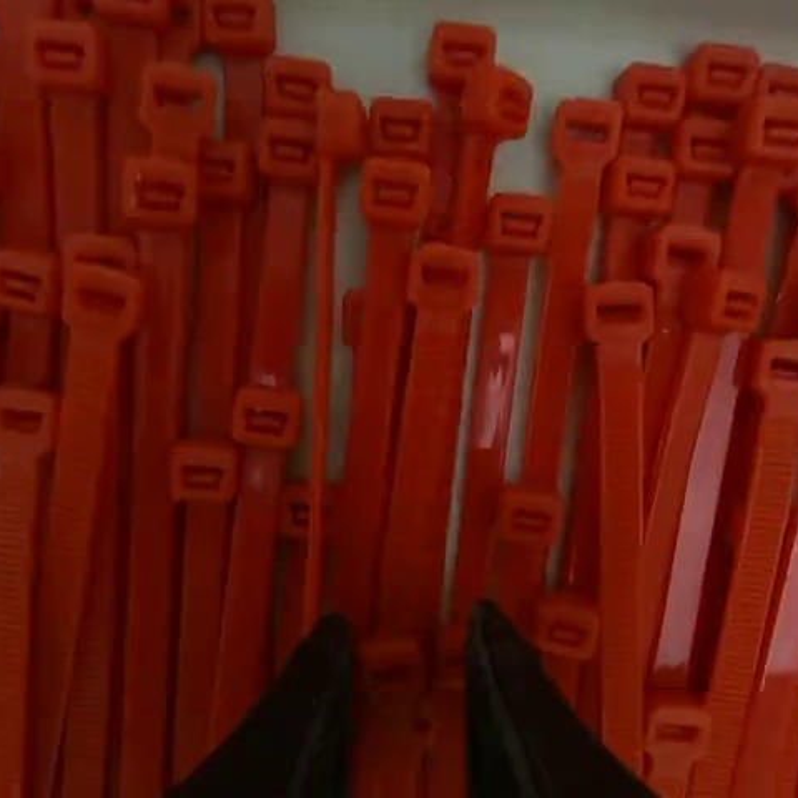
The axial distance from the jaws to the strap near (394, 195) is 2.6 cm.
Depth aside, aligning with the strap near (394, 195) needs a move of 0.2 cm to the left and 5.9 cm up.
